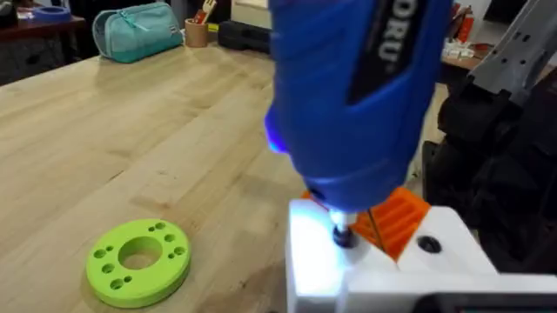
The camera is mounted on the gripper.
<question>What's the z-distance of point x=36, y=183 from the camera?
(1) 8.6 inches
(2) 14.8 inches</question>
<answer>2</answer>
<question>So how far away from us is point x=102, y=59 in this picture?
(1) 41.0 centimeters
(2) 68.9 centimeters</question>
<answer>2</answer>
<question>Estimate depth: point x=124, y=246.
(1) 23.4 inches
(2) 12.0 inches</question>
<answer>2</answer>
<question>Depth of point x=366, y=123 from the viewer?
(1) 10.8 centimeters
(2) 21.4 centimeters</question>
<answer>1</answer>
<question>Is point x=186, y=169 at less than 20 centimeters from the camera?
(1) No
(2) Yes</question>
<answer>1</answer>
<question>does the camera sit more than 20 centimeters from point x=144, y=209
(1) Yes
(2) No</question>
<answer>1</answer>
